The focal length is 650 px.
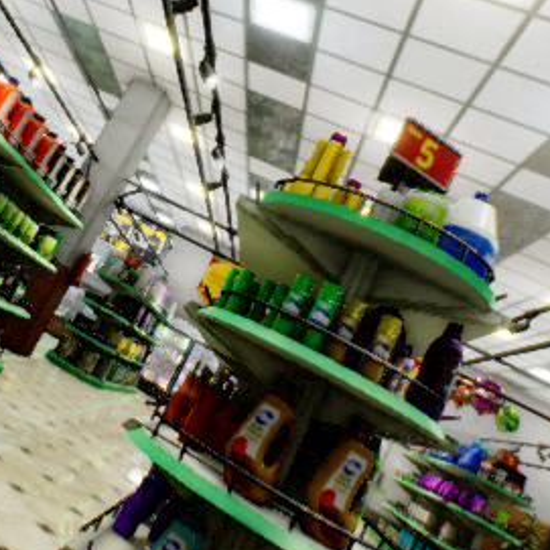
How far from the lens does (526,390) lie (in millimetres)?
19897

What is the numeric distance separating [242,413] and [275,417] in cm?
141

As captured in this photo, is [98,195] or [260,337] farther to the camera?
[98,195]

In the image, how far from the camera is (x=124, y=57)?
10.1m

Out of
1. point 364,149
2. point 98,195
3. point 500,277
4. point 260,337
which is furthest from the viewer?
point 500,277

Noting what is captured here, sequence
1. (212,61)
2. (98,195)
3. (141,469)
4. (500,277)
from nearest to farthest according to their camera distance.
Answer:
(212,61) → (141,469) → (98,195) → (500,277)

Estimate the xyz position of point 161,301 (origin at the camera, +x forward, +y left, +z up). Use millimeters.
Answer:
(14443, 2564, -528)

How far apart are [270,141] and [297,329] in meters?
8.00

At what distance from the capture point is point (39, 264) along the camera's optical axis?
7.29 meters

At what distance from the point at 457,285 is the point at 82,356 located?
1040 cm

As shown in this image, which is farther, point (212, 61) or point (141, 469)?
point (141, 469)

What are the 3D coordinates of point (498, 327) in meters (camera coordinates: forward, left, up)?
(3.25, -0.94, -0.19)

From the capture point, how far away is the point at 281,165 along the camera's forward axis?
11798 mm

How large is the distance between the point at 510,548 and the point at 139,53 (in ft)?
51.4

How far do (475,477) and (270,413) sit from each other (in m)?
10.3

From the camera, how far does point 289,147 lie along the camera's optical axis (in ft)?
35.5

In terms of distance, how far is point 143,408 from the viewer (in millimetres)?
13762

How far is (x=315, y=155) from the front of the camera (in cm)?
326

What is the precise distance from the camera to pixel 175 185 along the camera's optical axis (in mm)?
16530

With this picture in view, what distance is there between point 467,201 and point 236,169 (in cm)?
990

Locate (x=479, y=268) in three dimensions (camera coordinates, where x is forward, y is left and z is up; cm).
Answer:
(342, -93, 7)

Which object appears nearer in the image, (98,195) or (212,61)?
(212,61)

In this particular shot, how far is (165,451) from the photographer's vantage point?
8.78 feet
